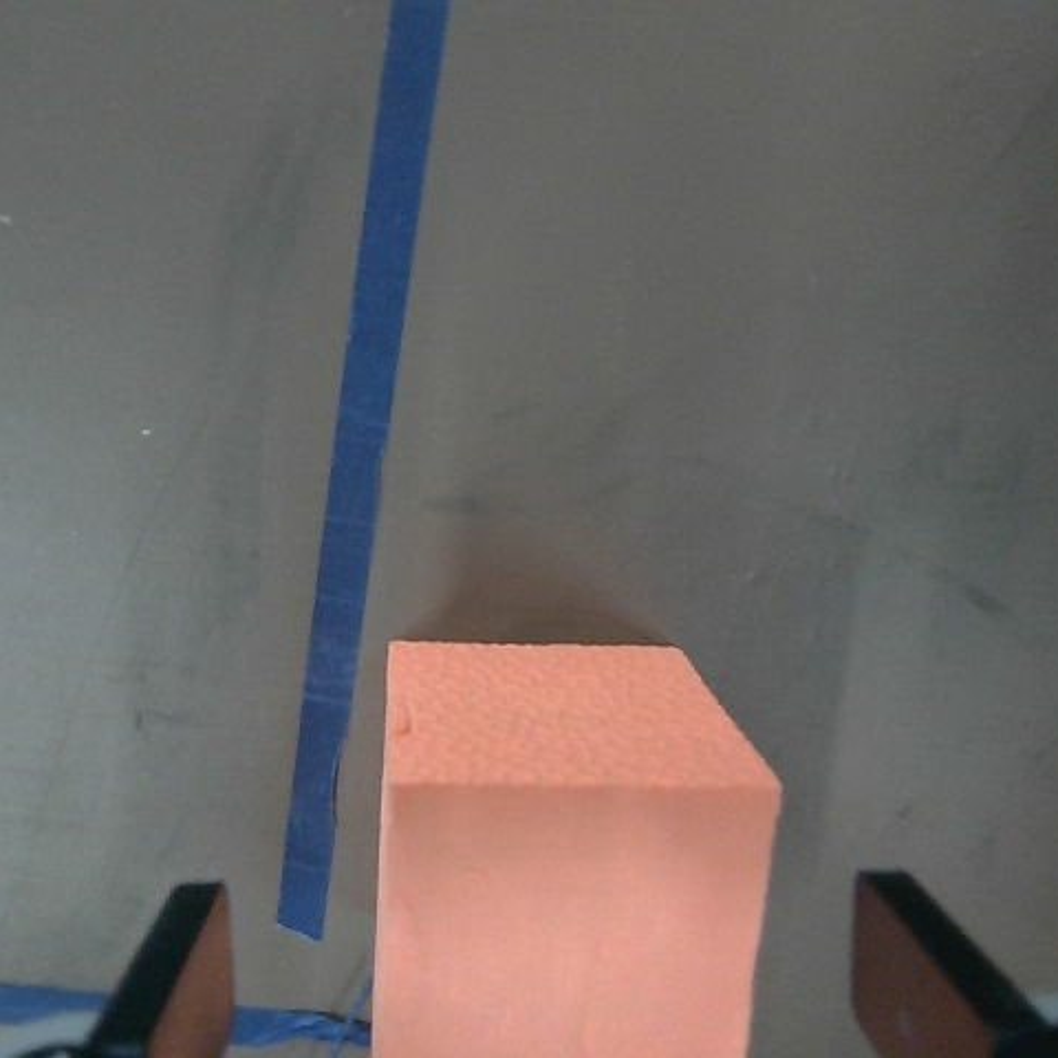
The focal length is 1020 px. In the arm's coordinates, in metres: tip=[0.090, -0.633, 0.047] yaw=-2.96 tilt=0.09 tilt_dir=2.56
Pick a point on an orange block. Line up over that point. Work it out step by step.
Orange block: pixel (578, 810)
Going straight down, the gripper lands at: (534, 901)
Offset right in the picture ≈ 0.006 m
Offset up in the picture ≈ 0.017 m
Picture right, in the arm's axes = (cos(yaw), sin(yaw)) = (cos(-2.96), sin(-2.96)) = (-0.984, -0.181)
Picture up, in the arm's axes = (-sin(yaw), cos(yaw)) = (0.181, -0.984)
Move = offset right × picture right + offset up × picture up = 0.006 × (-0.984, -0.181) + 0.017 × (0.181, -0.984) = (-0.003, -0.018) m
Goal = tip + move = (0.090, -0.633) + (-0.003, -0.018) = (0.087, -0.651) m
Length of the move = √((-0.003)² + (-0.018)²) = 0.018 m
Lined up already (within 0.02 m)? 0.018 < 0.02, so yes
